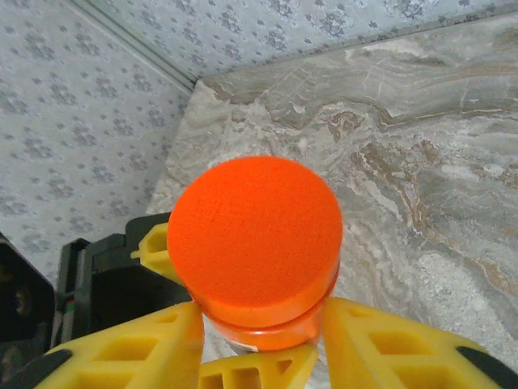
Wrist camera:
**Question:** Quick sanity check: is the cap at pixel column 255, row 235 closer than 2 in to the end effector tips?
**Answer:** yes

